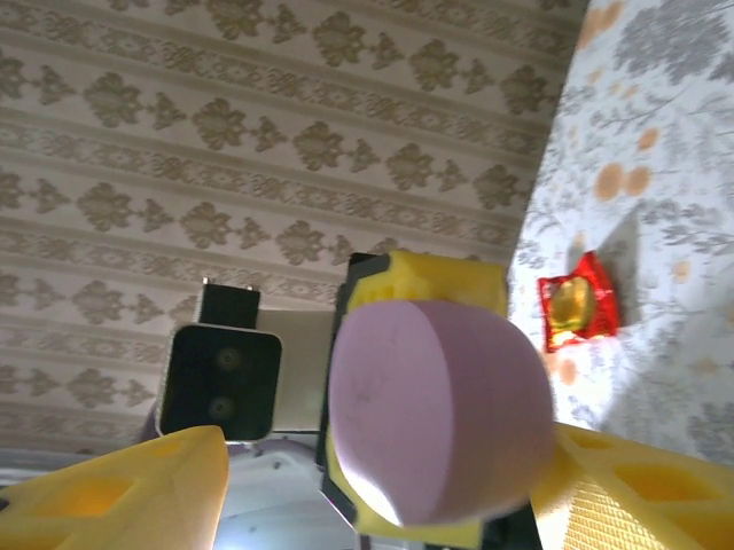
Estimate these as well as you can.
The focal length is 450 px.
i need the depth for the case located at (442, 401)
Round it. 7 cm
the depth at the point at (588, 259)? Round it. 43 cm
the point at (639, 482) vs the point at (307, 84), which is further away the point at (307, 84)
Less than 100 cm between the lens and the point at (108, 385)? yes
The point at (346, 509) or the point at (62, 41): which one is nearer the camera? the point at (346, 509)
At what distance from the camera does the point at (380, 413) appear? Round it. 8 cm
